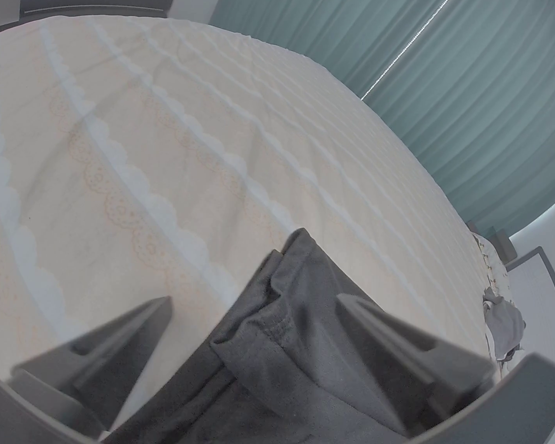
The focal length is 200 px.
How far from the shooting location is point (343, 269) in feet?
0.586

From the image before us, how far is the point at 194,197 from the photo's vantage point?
0.127m

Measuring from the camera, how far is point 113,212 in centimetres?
9.1

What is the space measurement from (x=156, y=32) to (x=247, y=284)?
39.3 cm

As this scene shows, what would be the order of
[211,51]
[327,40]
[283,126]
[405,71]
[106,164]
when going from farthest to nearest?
[327,40] → [405,71] → [211,51] → [283,126] → [106,164]

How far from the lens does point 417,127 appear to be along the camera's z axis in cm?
120.9

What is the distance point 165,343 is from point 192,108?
0.639ft

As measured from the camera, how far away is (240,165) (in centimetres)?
16.7

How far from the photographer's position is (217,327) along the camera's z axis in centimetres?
10.0

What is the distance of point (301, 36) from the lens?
46.76 inches

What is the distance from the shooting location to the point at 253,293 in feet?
0.394

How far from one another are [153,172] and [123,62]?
6.69 inches

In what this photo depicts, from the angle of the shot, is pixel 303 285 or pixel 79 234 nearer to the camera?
pixel 79 234

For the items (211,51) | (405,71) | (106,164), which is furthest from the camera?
(405,71)

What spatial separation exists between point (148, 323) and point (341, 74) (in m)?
1.720

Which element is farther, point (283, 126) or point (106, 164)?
point (283, 126)

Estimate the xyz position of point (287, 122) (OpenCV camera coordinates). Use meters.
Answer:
(0.017, -0.137, 0.260)

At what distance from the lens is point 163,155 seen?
0.126 m

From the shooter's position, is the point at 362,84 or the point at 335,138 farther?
the point at 362,84

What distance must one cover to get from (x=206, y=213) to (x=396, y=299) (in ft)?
0.715

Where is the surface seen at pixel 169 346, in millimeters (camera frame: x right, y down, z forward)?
(-50, 62, 82)

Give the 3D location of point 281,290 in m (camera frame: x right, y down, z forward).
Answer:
(0.003, 0.042, 0.124)

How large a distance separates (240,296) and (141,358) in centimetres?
6.4
